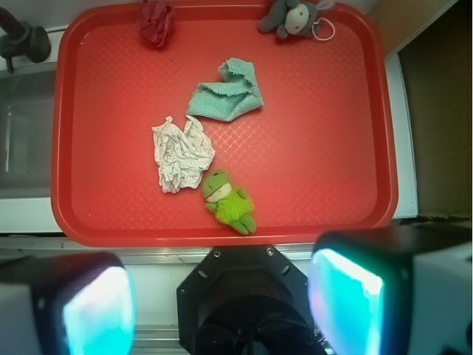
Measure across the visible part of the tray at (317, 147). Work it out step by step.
True size: about 40.8 cm
Edges: (54, 125), (390, 120)
Size in pixels = sqrt((390 - 54)^2 + (125 - 120)^2) = 336 px
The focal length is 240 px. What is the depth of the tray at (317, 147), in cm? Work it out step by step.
Depth = focal length * true size / size in pixels = 240 * 40.8 / 336 = 29.1 cm
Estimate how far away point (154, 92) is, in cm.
29.9
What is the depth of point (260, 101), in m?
0.276
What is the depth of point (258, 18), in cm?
30.7
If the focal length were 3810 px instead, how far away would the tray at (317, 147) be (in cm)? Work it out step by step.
Depth = focal length * true size / size in pixels = 3810 * 40.8 / 336 = 462.6 cm
